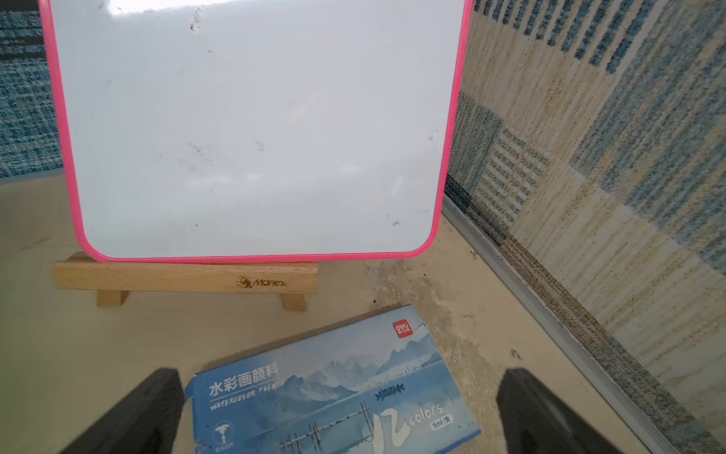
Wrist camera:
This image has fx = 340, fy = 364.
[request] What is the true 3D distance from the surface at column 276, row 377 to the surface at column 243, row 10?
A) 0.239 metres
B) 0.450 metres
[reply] A)
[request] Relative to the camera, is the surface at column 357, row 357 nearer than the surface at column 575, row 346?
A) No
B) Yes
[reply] B)
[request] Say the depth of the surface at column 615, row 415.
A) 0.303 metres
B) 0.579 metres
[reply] A)
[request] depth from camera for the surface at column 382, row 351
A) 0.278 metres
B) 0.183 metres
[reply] A)
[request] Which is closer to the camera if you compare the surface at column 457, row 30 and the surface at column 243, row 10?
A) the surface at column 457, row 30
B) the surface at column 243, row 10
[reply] B)
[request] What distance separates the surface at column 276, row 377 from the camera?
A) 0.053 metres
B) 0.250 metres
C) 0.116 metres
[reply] B)
